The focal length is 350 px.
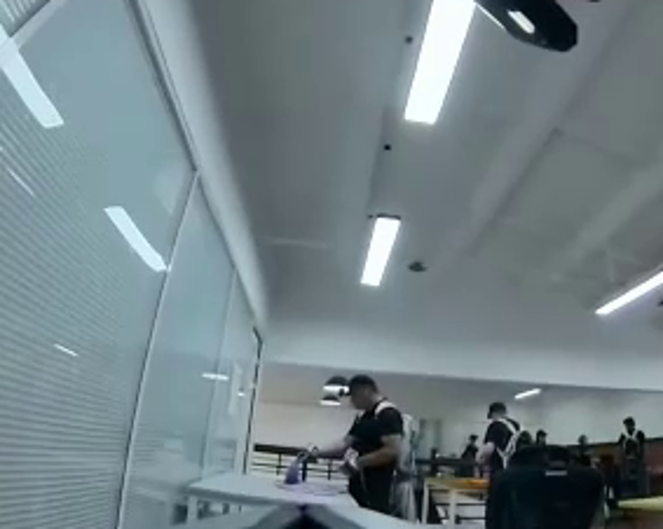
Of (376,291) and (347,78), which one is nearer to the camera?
(347,78)

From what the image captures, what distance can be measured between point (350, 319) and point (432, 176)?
2.02 metres

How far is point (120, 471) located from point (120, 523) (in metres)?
0.21

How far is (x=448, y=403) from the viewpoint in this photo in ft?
17.08

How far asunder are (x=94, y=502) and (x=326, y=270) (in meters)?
4.02

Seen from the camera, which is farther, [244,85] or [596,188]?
[596,188]

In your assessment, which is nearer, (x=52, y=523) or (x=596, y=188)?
(x=52, y=523)

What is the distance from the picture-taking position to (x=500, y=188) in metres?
3.47

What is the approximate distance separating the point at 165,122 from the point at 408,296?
12.623ft

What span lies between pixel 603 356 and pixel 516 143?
3659 mm

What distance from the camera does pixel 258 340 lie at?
149.47 inches

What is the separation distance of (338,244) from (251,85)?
83.60 inches

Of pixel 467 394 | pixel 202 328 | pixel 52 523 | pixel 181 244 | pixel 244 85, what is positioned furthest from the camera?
pixel 467 394

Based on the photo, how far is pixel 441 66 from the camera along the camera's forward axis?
5.555ft

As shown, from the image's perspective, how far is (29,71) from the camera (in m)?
0.62

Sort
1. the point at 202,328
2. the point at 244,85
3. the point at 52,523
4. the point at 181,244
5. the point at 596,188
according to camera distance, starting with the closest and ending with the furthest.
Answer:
the point at 52,523
the point at 181,244
the point at 202,328
the point at 244,85
the point at 596,188

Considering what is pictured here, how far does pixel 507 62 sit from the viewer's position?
239.0 centimetres

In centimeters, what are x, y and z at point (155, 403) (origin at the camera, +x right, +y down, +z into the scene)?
(-74.7, 57.6, 130.3)

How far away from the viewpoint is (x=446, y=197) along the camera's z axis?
11.918ft

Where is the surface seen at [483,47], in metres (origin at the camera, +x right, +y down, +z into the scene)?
(1.071, -1.546, 2.325)

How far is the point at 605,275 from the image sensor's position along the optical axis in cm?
449.3

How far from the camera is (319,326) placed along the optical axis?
4420 millimetres

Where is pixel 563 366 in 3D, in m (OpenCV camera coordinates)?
(3.270, 1.287, 4.392)
